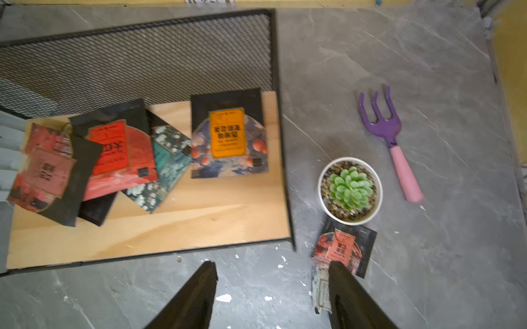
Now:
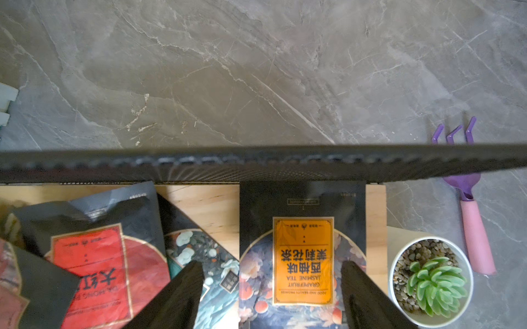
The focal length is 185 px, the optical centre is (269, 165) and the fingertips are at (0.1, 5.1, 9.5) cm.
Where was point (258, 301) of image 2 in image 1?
[203, 157]
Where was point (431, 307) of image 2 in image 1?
[347, 203]
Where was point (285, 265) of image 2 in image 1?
[216, 134]
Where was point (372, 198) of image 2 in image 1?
[267, 99]
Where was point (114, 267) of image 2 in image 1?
[120, 140]
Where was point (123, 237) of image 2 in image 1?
[126, 126]
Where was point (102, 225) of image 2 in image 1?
[115, 120]
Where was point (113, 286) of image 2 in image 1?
[120, 150]
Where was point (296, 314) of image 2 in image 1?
[225, 163]
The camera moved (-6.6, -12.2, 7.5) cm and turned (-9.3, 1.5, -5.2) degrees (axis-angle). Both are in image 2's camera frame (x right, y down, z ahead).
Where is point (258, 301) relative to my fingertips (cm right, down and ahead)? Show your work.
Match in image 1: (203, 157)
Lens distortion: small
With the camera's turn undone = (203, 157) rotated by (9.3, -1.5, 5.2) degrees = (198, 120)
Shift in y = 120 − 301 = -181 px
Pixels from centre = 120 − 165 = -45 px
Depth = (focal length × move down − pixels from centre × move ahead) ÷ shift = (185 × (-12.2) − (-45) × 7.5) ÷ (-181) = (-2257 − (-337.5)) ÷ (-181) = -1919.5 ÷ (-181) = 10.6 cm
Right of the camera ≈ -0.6 cm
Down from the camera ≈ 7.3 cm
From the fingertips = (right, down, depth) − fingertips = (-0.6, 7.3, 10.6) − (0.1, 5.1, 9.5) = (-0.7, 2.2, 1.1) cm
Is that point where the fingertips would close? no
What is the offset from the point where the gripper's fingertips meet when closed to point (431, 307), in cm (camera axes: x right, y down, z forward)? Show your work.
Match in image 1: (347, 203)
Lens distortion: small
With the camera's turn undone = (347, 203) rotated by (9.3, -1.5, 5.2) degrees = (337, 179)
Shift in y = 179 − 307 = -128 px
Pixels from centre = 179 − 165 = 14 px
Depth = (focal length × move down − pixels from centre × move ahead) ÷ shift = (185 × (-12.2) − 14 × 7.5) ÷ (-128) = (-2257 − 105) ÷ (-128) = -2362 ÷ (-128) = 18.5 cm
Right of the camera ≈ 16.3 cm
Down from the camera ≈ 13.4 cm
From the fingertips = (right, down, depth) − fingertips = (16.3, 13.4, 18.5) − (0.1, 5.1, 9.5) = (16.2, 8.3, 9.0) cm
Is that point where the fingertips would close? no
